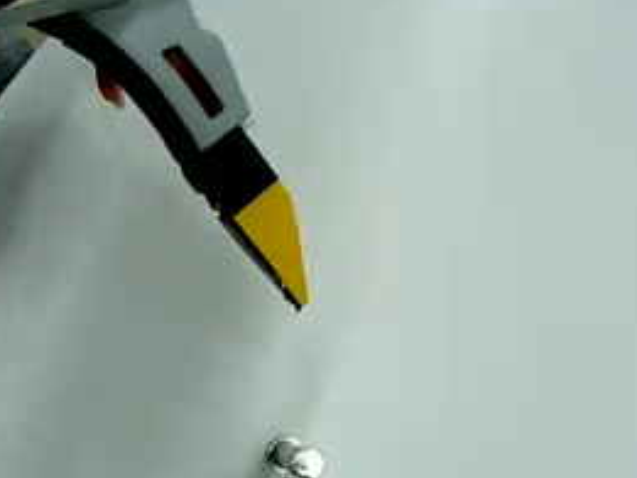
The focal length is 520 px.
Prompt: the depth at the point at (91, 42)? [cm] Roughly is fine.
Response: Approximately 15 cm

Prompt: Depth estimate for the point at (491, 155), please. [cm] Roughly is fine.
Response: Approximately 30 cm

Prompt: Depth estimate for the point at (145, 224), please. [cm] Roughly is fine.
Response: Approximately 25 cm

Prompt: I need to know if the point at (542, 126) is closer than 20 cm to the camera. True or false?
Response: False

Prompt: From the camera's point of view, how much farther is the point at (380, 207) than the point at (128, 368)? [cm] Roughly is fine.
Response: Approximately 5 cm

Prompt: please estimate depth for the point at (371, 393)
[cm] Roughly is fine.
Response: Approximately 24 cm

